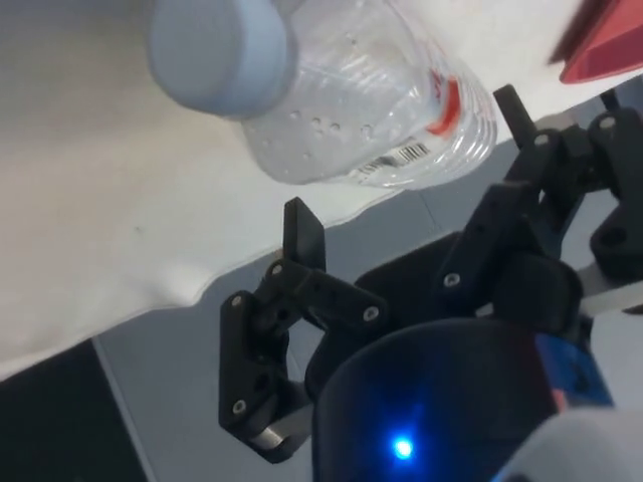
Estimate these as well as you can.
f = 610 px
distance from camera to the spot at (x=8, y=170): 23.8 cm
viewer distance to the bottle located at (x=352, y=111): 17.9 cm
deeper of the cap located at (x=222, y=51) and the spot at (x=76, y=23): The spot at (x=76, y=23)
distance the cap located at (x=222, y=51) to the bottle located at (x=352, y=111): 4.9 cm
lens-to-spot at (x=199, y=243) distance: 50.6 cm
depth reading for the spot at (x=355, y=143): 18.9 cm
